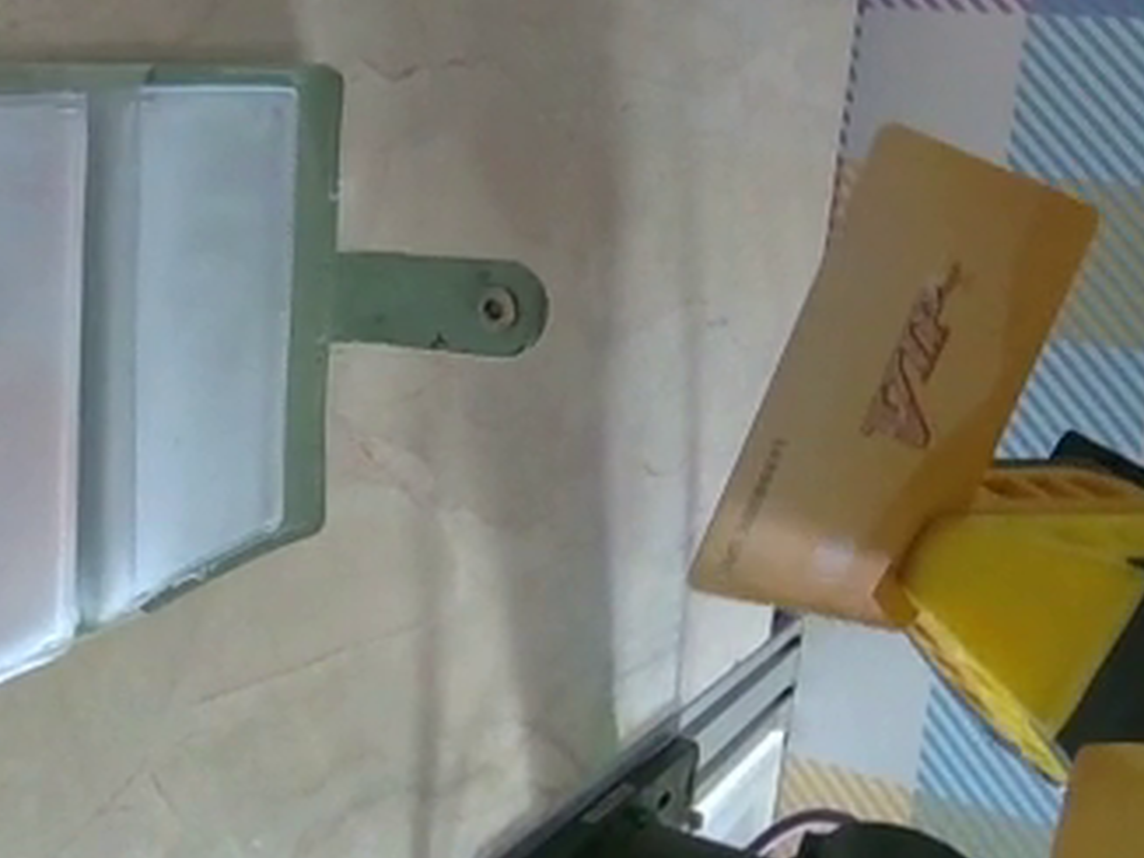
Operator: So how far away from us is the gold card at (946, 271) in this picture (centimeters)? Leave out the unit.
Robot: 23.2
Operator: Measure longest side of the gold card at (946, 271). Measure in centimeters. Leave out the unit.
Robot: 8.3
